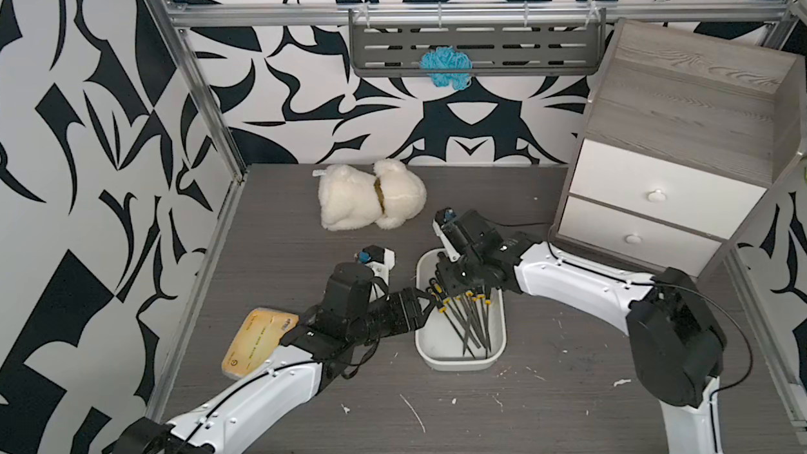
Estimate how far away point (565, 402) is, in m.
0.86
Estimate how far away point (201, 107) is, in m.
1.09
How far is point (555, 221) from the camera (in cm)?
103.7
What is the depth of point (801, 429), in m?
0.87
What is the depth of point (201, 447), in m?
0.44
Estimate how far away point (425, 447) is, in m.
0.82
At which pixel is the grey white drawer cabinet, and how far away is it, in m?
(681, 140), 0.832 m
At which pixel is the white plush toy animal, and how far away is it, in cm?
(350, 198), 101.0 cm
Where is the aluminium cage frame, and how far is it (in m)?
(176, 14), 0.926 m
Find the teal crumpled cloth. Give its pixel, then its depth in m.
(440, 57), 0.923 m
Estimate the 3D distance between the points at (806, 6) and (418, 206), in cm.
82.3
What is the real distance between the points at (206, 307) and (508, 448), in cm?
64.5
